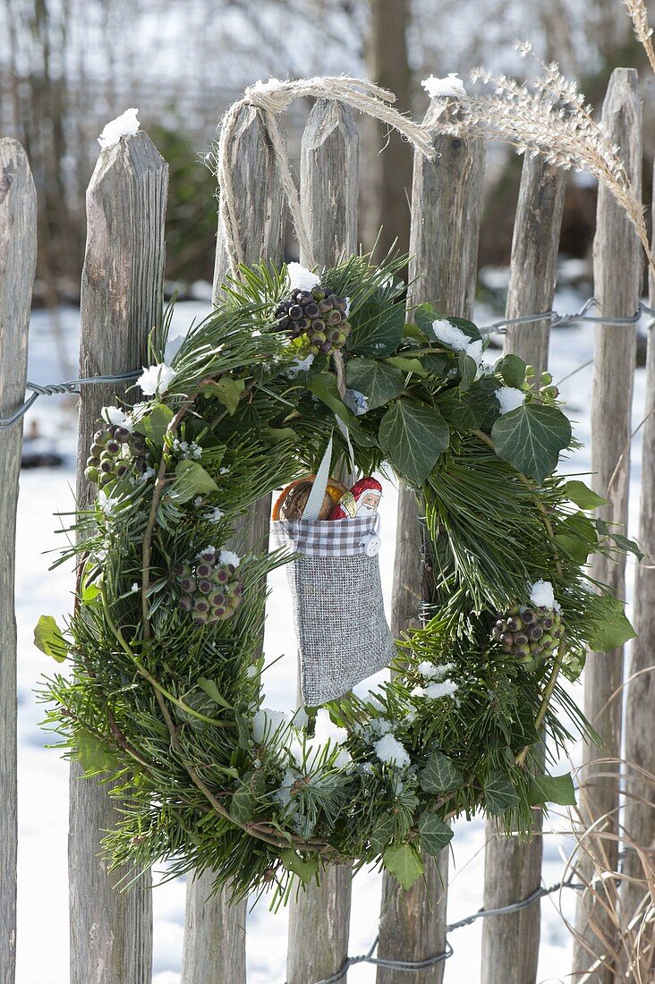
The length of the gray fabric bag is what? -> 0.158 m.
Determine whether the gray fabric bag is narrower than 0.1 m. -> Yes.
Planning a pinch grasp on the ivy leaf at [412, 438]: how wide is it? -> 0.058 m.
